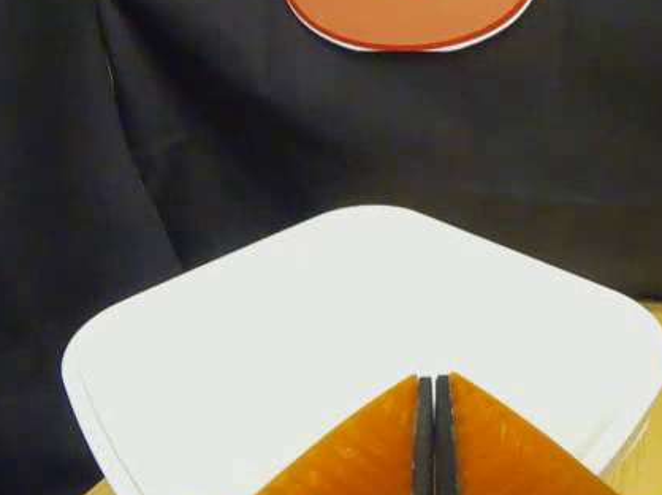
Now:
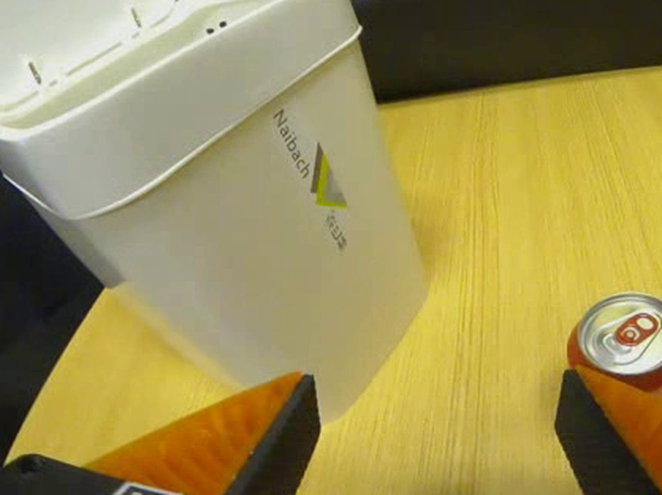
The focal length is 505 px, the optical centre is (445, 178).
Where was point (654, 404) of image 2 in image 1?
on the gripper
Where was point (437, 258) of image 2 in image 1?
out of view
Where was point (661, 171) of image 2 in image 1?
out of view
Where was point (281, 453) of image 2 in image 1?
on the gripper
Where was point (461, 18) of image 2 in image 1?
out of view
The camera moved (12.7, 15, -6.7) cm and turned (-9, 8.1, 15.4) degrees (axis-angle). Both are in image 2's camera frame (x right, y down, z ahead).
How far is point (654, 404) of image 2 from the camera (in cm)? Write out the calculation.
Match in image 1: it moves with the camera, so can't triangulate
Depth ≈ 11.5 cm
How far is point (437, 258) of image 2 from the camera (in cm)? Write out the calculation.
Match in image 1: out of view, so can't triangulate
Depth ≈ 43.3 cm
